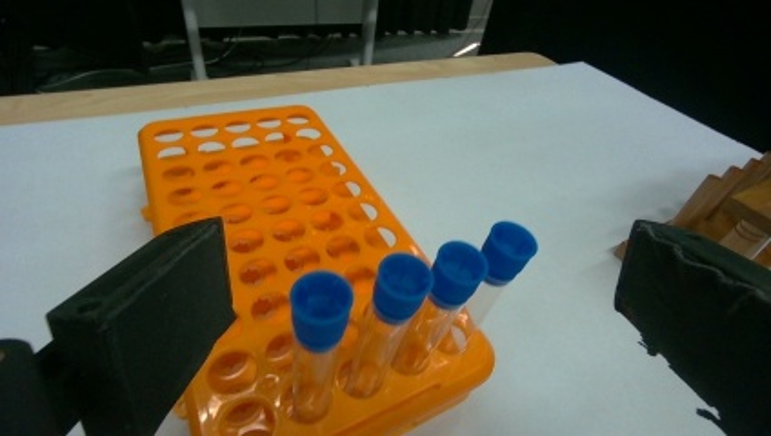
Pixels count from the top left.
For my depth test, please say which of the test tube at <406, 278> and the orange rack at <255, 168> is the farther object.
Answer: the orange rack
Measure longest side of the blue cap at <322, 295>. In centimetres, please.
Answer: about 2.1 cm
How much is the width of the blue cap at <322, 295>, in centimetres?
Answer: about 1.4 cm
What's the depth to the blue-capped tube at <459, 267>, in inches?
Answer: about 4.8 in
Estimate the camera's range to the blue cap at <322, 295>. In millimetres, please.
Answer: about 104 mm
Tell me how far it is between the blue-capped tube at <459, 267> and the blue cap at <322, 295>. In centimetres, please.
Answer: about 4.4 cm
